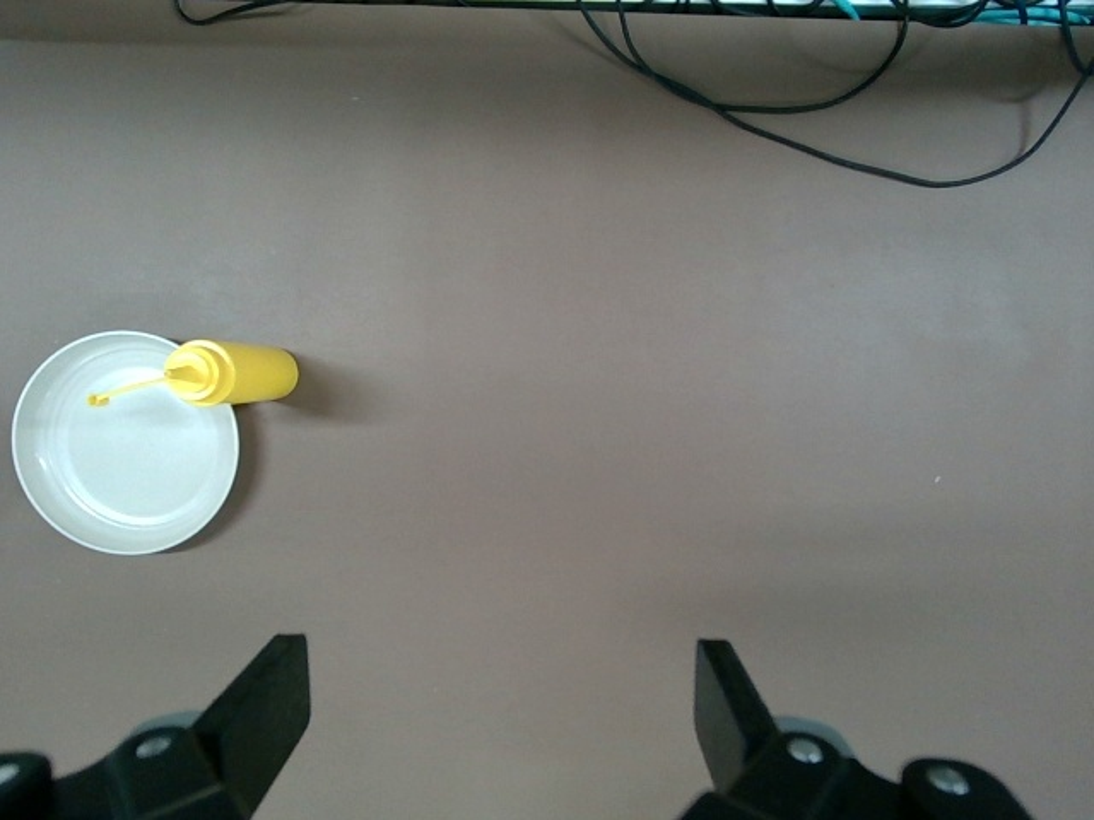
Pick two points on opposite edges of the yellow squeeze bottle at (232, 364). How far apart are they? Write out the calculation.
True span ~ 4.5 cm
Edge pixels: (232, 342), (232, 404)
Span in the image = 404 - 342 = 62 px
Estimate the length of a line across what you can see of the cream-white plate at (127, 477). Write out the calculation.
True span ~ 20.0 cm
Edge pixels: (48, 360), (197, 532)
Span in the image = sqrt((197 - 48)**2 + (532 - 360)**2) = 228 px
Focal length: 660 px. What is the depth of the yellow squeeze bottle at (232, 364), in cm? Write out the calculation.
Depth = focal length * true span / span in the image = 660 * 4.5 / 62 = 47.9 cm
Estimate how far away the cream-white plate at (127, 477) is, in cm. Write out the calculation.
Depth = focal length * true span / span in the image = 660 * 20.0 / 228 = 57.9 cm
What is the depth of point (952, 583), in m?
0.622
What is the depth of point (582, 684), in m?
0.622
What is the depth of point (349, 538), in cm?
61.2
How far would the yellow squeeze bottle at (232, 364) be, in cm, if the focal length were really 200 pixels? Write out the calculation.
Depth = focal length * true span / span in the image = 200 * 4.5 / 62 = 14.5 cm
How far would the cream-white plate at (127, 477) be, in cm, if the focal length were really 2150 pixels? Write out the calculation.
Depth = focal length * true span / span in the image = 2150 * 20.0 / 228 = 188.6 cm
